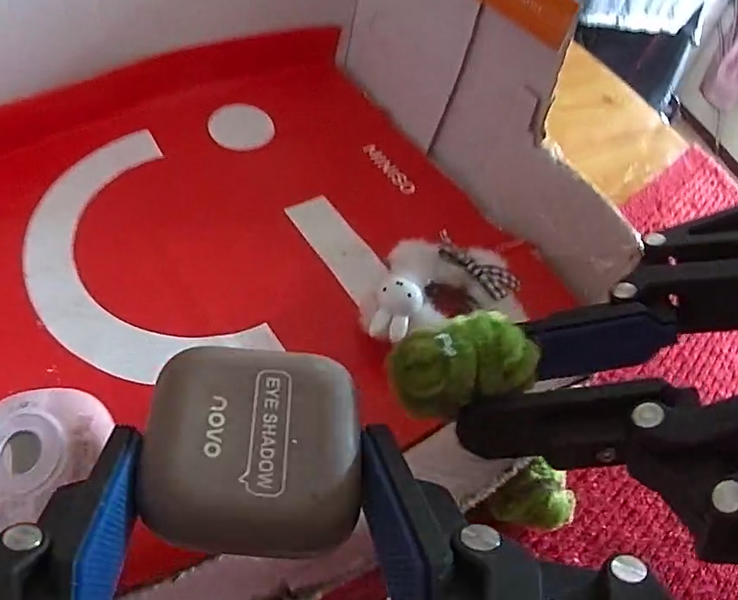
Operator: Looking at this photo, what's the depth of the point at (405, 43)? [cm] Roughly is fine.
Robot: 25 centimeters
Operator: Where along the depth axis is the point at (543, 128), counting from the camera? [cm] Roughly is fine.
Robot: 21 centimeters
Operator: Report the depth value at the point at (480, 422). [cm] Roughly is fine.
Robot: 12 centimeters
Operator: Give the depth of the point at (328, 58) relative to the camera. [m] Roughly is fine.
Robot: 0.28 meters
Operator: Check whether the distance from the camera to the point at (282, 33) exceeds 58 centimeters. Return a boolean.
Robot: False
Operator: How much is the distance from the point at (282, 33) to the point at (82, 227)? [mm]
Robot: 148 millimeters
